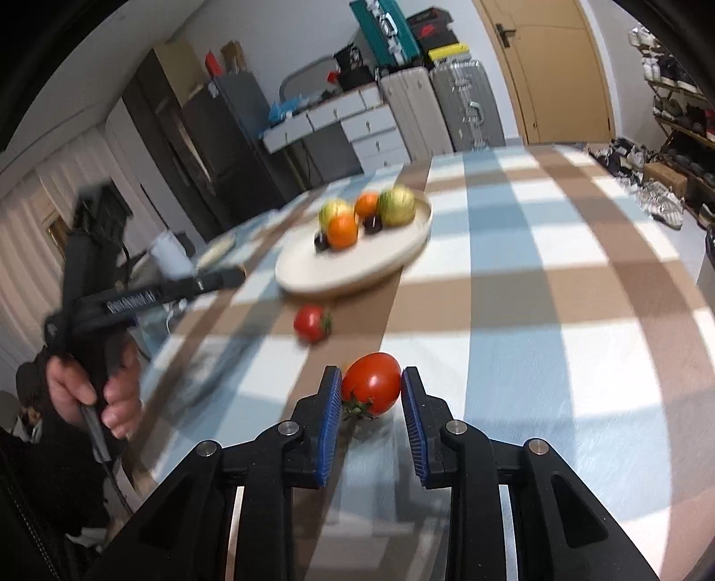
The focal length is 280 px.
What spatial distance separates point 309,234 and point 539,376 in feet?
1.095

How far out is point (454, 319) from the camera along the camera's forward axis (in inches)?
7.60

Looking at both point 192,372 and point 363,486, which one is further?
point 192,372

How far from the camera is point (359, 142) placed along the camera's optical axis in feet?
5.246

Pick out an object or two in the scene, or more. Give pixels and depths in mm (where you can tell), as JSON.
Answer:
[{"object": "red tomato", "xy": [372, 383], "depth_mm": 110}, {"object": "plate", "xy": [358, 268]}]

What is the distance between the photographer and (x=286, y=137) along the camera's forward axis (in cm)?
162.2

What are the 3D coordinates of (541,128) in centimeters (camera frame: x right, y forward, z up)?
(135.9, 149.8, 142.8)

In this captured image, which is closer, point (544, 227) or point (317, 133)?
point (544, 227)

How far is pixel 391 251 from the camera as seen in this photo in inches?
11.28

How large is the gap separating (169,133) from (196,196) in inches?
30.36

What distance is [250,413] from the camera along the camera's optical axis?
0.201 meters

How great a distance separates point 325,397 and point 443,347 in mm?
109

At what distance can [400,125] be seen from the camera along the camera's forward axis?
1.449 metres

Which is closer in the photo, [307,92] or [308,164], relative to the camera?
[307,92]

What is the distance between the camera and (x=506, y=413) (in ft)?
0.427

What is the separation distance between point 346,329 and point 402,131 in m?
1.712

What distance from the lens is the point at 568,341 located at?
0.463 ft

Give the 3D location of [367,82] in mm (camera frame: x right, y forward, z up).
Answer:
(-16, 1316, 1457)
